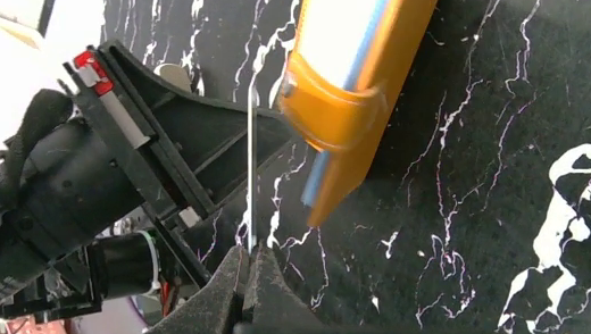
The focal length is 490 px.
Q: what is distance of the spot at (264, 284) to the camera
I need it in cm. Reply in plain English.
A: Relative to the camera, the spot at (264, 284) sits at a depth of 10.6 centimetres.
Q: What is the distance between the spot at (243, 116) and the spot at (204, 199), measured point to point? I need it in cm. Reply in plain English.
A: Going straight from the spot at (243, 116) to the spot at (204, 199) covers 5.3 centimetres.
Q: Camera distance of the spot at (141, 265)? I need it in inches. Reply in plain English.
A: The distance between the lens and the spot at (141, 265) is 18.1 inches.
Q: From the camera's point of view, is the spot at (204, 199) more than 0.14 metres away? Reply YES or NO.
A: YES
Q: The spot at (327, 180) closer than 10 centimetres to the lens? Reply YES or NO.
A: NO
